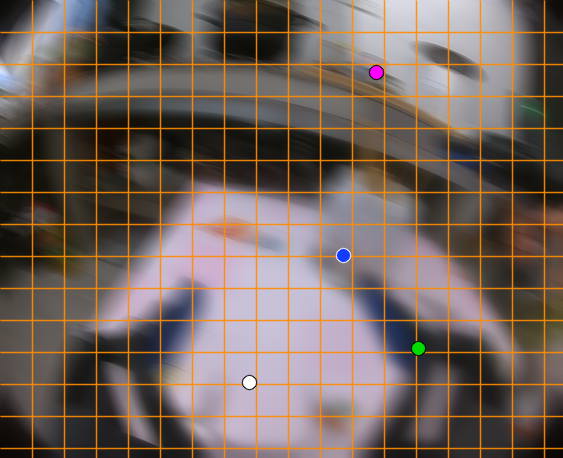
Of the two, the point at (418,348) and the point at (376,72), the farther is the point at (376,72).
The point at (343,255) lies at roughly 324 mm from the camera.
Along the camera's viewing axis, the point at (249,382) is 190 mm out.
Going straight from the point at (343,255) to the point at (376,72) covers 702 mm.
